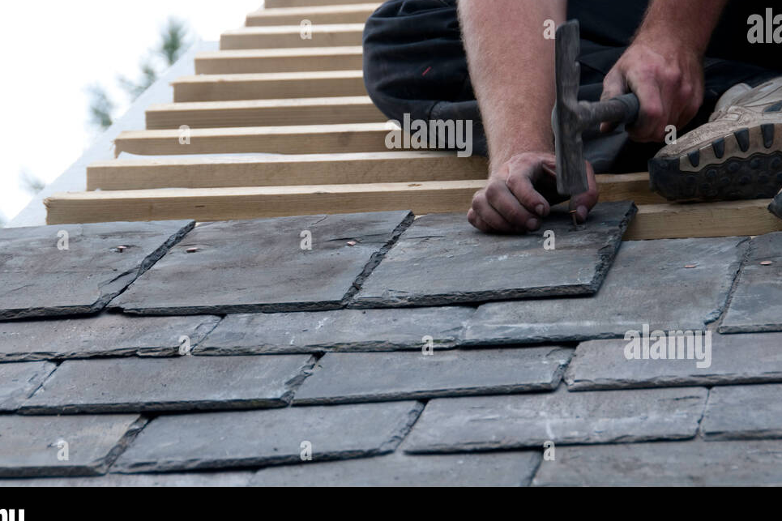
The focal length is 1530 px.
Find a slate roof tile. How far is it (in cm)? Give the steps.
Location: (267, 437)
Opposite edges: (119, 458), (414, 420)
Apparent size = √((414 − 119)² + (458 − 420)²) = 297 px
Physical size ≈ 21.3 cm
Distance from the camera = focal length × physical size ÷ apparent size = 1530 × 21.3 ÷ 297 = 109.7 cm
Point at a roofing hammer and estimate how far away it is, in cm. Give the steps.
Location: (579, 114)
Opposite edges: (574, 19), (574, 218)
Apparent size = 218 − 19 = 199 px
Physical size ≈ 16.7 cm
Distance from the camera = focal length × physical size ÷ apparent size = 1530 × 16.7 ÷ 199 = 128.4 cm
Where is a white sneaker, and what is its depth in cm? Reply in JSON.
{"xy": [755, 138], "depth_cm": 141.4}
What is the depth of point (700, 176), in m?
1.41
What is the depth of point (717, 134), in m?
1.41
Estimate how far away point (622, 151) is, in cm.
153.9
